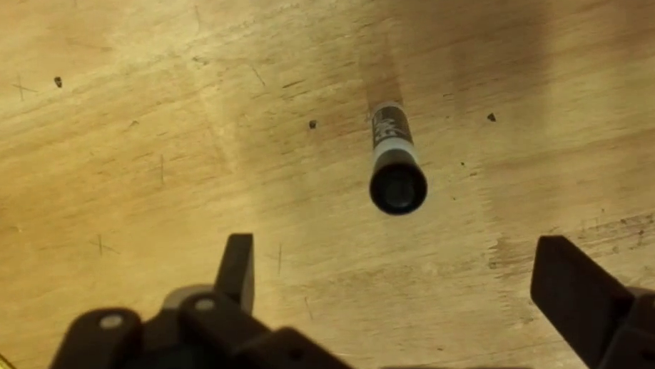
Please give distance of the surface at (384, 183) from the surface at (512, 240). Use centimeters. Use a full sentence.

The surface at (384, 183) and the surface at (512, 240) are 15.4 cm apart.

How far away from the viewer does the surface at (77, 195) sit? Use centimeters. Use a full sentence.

The distance between the lens and the surface at (77, 195) is 30.3 cm.

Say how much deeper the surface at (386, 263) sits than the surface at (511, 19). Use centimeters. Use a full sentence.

Along the optical axis, the surface at (386, 263) is offset behind the surface at (511, 19) by 4.8 cm.

